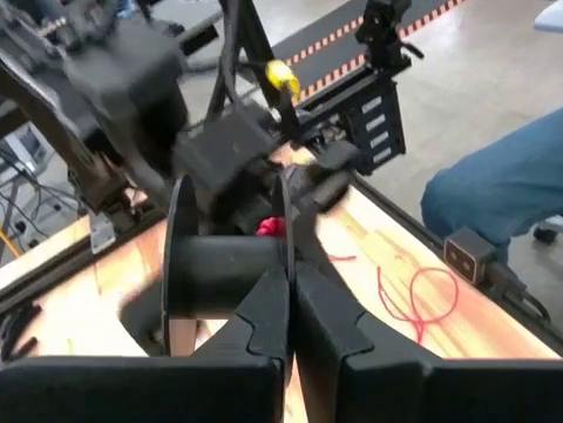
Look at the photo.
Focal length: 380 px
Is the spot at (452, 185) out past 40 cm from the camera? (Y/N) Answer: Y
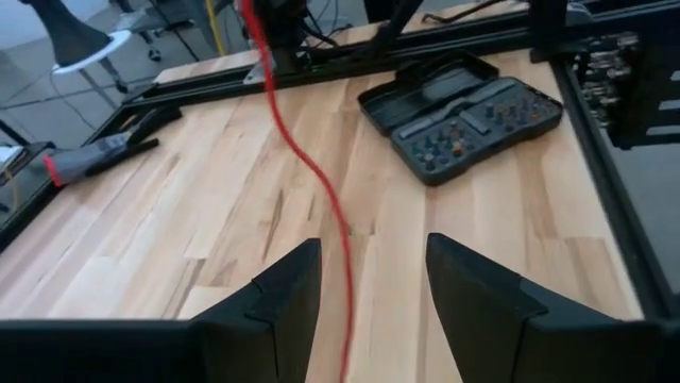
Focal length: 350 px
Is the spot at (427, 90) out past 20 cm from the camera? (Y/N) Answer: Y
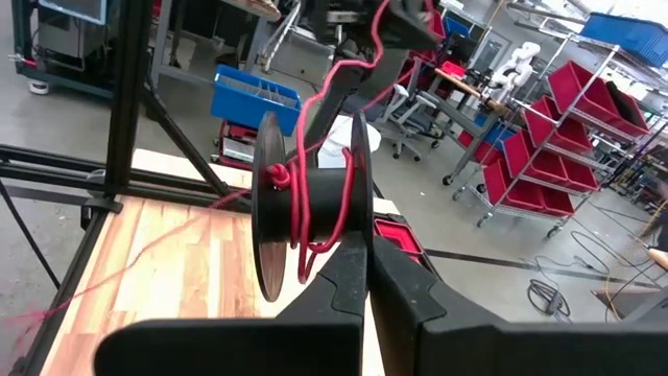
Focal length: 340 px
Is the spot at (540, 266) out past 600 cm from the camera? (Y/N) Answer: N
